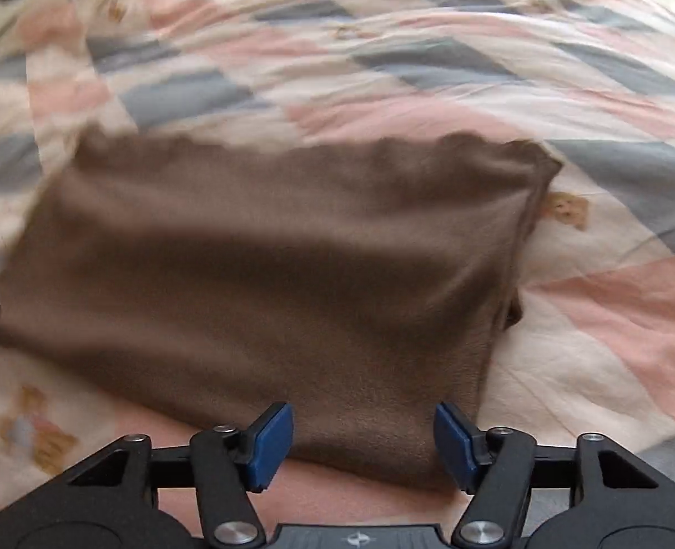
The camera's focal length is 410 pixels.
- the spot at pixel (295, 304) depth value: 223 mm
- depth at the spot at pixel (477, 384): 176 mm
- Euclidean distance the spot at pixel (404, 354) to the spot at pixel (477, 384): 38 mm
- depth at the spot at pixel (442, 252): 221 mm
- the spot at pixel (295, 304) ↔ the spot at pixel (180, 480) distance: 145 mm
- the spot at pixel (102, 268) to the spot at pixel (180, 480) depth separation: 173 mm
